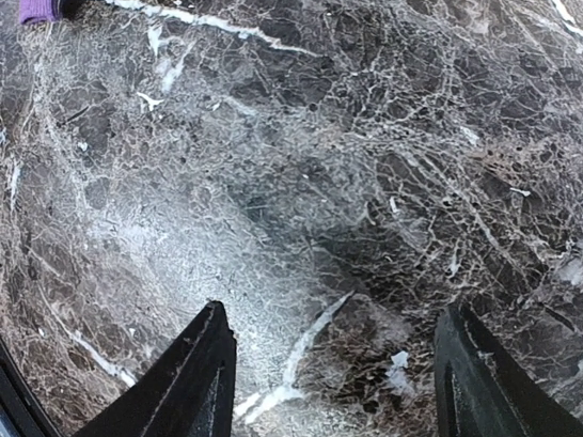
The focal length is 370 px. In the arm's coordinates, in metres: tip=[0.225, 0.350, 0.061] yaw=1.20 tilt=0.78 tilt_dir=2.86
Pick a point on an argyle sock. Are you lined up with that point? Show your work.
Argyle sock: at (36, 5)
Spot straight below the gripper: (348, 301)
Error right in the picture ≈ -0.185 m
Error up in the picture ≈ 0.156 m
Picture right, in the arm's axes = (cos(yaw), sin(yaw)) = (cos(1.20), sin(1.20)) = (0.362, 0.932)
Picture up, in the arm's axes = (-sin(yaw), cos(yaw)) = (-0.932, 0.362)
Move = error right × picture right + error up × picture up = -0.185 × (0.362, 0.932) + 0.156 × (-0.932, 0.362) = (-0.212, -0.116) m
Target = tip + move = (0.225, 0.350) + (-0.212, -0.116) = (0.013, 0.234) m
Distance to move = √((-0.212)² + (-0.116)²) = 0.242 m
Lined up (within 0.02 m)? 0.242 ≥ 0.02, so no
